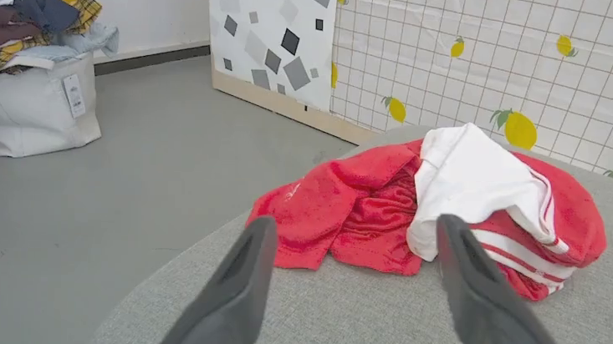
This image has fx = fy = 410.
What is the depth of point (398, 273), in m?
0.302
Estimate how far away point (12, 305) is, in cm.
70.2
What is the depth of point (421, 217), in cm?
27.7
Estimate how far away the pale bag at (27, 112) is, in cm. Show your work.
Actual span ≈ 22.1 cm
Endpoints: (18, 72), (37, 155)
Span in pixels = √((37 − 18)² + (155 − 72)²) = 85 px
Depth = focal length × actual span ÷ span in pixels = 410 × 22.1 ÷ 85 = 106.6 cm
